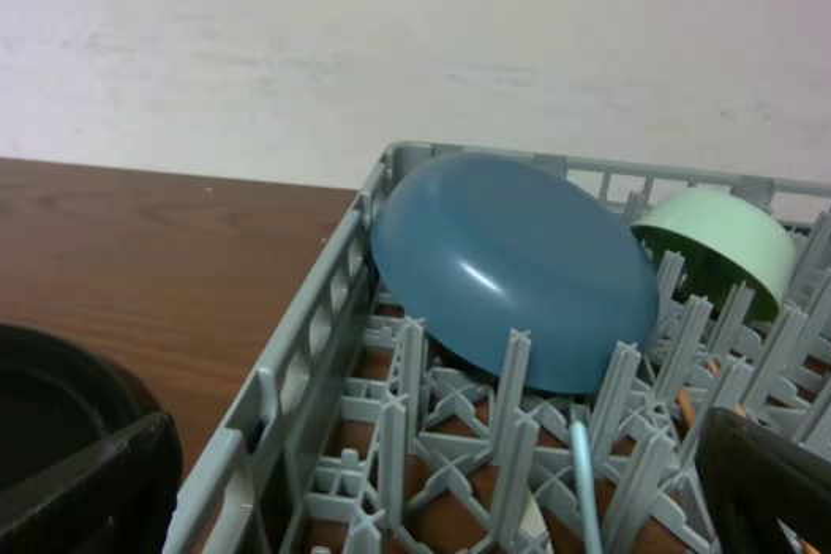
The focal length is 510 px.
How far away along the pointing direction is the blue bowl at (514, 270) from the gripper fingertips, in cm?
The approach-axis offset between the TCP and the blue bowl at (514, 270) is 18.1 cm.
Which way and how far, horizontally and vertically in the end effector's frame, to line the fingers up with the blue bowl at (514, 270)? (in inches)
The in-plane displacement from the gripper axis to the blue bowl at (514, 270) amounts to 1.6 in right and 1.8 in down.
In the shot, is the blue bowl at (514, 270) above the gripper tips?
Yes.
